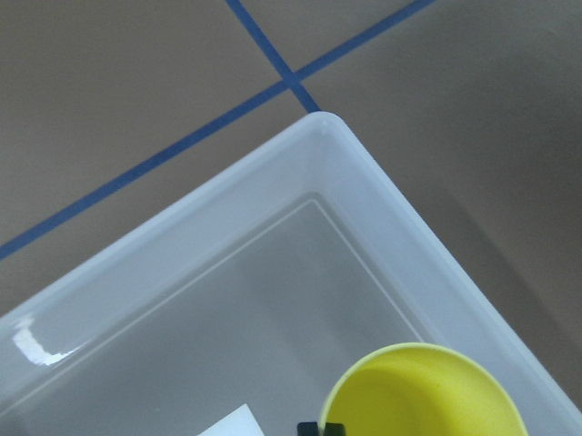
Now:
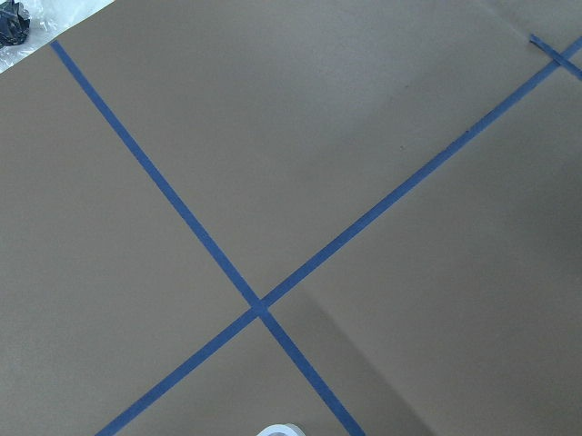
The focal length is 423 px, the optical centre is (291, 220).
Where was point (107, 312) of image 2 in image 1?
[121, 69]
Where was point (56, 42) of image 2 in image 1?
out of view
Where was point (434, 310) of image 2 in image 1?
[479, 96]
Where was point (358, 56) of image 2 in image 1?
out of view
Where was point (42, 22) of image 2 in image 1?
out of view
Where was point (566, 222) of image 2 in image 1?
out of view
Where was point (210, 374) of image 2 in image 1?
[230, 138]
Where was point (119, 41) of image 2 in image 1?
out of view
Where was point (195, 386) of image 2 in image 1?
[213, 147]
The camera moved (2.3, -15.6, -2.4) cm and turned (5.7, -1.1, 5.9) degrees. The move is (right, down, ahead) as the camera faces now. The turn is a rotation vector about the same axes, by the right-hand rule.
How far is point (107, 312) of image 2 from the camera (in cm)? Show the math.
In image 1: (121, 69)
Lens distortion: small
With the camera's turn undone = (121, 69) rotated by (-5.7, 1.1, -5.9) degrees = (123, 133)
Shift in y = 133 - 312 = -179 px
Pixels from centre = 133 - 220 = -87 px
Depth = (focal length × move down - pixels from centre × move ahead) / shift = (423 × (-15.6) - (-87) × (-2.4)) / (-179) = (-6598.8 - 208.8) / (-179) = -6807.6 / (-179) = 38.0 cm
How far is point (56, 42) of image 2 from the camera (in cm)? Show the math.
In image 1: out of view, so can't triangulate
Depth ≈ 48.7 cm
